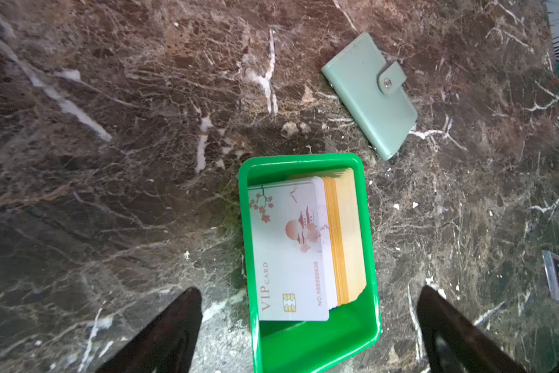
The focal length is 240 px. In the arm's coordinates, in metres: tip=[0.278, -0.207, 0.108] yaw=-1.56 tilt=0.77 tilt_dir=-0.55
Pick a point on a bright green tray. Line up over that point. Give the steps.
Bright green tray: at (243, 216)
Spot straight below the gripper: (248, 259)
Error right in the image ≈ -0.012 m
Error up in the image ≈ 0.029 m
Image right, in the arm's axes = (cos(yaw), sin(yaw)) = (cos(-1.56), sin(-1.56)) = (0.011, -1.000)
Image up, in the arm's axes = (-sin(yaw), cos(yaw)) = (1.000, 0.011)
Move = error right * image right + error up * image up = -0.012 * (0.011, -1.000) + 0.029 * (1.000, 0.011) = (0.029, 0.012) m
New position = tip + move = (0.278, -0.207) + (0.029, 0.012) = (0.307, -0.195) m
Length of the move = sqrt(0.029^2 + 0.012^2) = 0.031 m
Lined up before moving (within 0.02 m)? 0.031 >= 0.02, so no
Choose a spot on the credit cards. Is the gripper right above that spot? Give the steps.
Credit cards: at (289, 249)
Spot straight below the gripper: (248, 259)
Error right in the image ≈ 0.023 m
Error up in the image ≈ 0.007 m
Image right, in the arm's axes = (cos(yaw), sin(yaw)) = (cos(-1.56), sin(-1.56)) = (0.011, -1.000)
Image up, in the arm's axes = (-sin(yaw), cos(yaw)) = (1.000, 0.011)
Move = error right * image right + error up * image up = 0.023 * (0.011, -1.000) + 0.007 * (1.000, 0.011) = (0.007, -0.023) m
New position = tip + move = (0.278, -0.207) + (0.007, -0.023) = (0.285, -0.230) m
Length of the move = sqrt(0.007^2 + (-0.023)^2) = 0.024 m
Lined up (within 0.02 m)? 0.024 >= 0.02, so no
